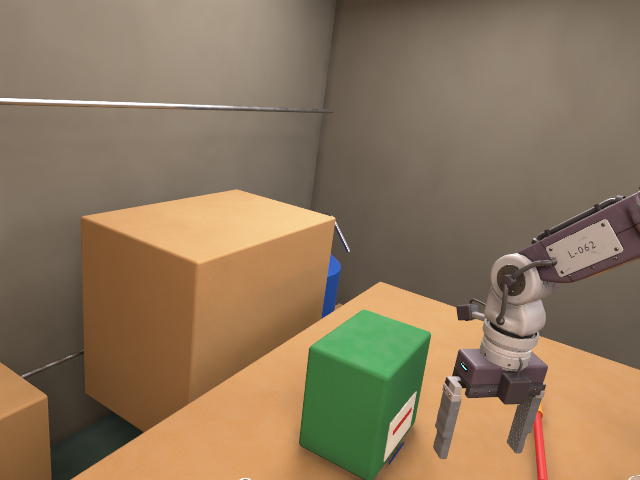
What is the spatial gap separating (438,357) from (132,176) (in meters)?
1.233

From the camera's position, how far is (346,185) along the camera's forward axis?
2785 mm

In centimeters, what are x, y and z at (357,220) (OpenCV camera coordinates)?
(21.3, -11.1, 279.3)

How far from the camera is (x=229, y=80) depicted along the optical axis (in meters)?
2.084

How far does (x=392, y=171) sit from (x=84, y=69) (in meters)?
1.570

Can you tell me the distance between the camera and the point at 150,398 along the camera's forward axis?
4.761 feet

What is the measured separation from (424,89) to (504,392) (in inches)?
81.16

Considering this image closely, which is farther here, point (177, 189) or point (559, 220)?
point (559, 220)

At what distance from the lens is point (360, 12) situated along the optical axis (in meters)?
2.539

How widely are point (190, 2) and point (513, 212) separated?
65.63 inches

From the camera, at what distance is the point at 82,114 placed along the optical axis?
156.8cm

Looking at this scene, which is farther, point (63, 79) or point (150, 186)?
point (150, 186)

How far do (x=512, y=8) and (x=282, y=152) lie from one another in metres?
1.246

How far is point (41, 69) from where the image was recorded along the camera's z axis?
4.676 feet

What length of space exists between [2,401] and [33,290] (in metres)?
0.524

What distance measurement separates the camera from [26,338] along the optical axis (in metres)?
1.612

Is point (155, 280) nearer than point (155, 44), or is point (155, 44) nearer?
point (155, 280)

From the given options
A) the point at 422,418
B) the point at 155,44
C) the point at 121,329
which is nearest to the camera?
the point at 422,418

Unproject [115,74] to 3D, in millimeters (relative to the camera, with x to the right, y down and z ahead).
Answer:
(-676, -547, 1628)

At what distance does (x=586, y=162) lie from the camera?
214.1cm

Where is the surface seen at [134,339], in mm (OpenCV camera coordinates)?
(-540, 290, 1434)

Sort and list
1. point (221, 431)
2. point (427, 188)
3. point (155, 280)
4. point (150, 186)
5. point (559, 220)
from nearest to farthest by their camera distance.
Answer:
point (221, 431), point (155, 280), point (150, 186), point (559, 220), point (427, 188)

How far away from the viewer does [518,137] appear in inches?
89.13
